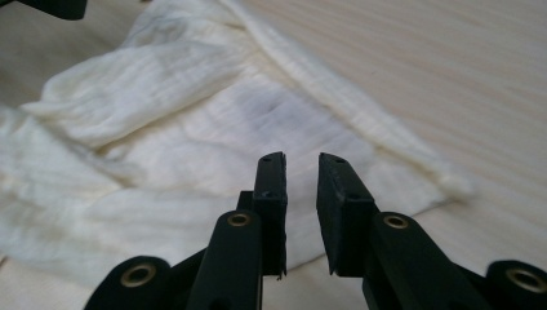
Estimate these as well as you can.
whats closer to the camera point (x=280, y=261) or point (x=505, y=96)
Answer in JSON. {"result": "point (x=280, y=261)"}
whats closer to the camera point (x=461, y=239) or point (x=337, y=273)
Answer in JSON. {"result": "point (x=337, y=273)"}
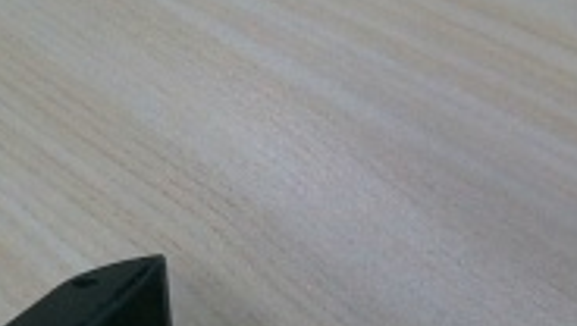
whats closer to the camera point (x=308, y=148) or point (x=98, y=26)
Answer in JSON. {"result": "point (x=308, y=148)"}
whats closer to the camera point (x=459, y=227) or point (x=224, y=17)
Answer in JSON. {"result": "point (x=459, y=227)"}
